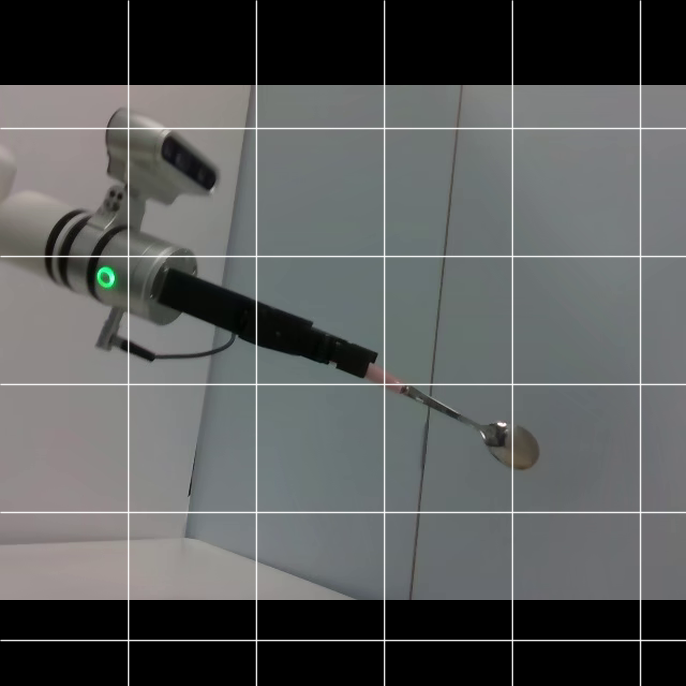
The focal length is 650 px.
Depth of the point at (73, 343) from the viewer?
81.4 cm
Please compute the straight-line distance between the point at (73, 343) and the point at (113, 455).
15.7 cm
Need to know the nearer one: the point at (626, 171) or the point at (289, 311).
the point at (626, 171)
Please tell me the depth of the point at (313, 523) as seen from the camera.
79.7 cm
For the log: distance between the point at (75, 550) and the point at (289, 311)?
39.7 cm
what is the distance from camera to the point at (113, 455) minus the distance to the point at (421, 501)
15.0 cm
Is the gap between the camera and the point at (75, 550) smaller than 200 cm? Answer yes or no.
yes
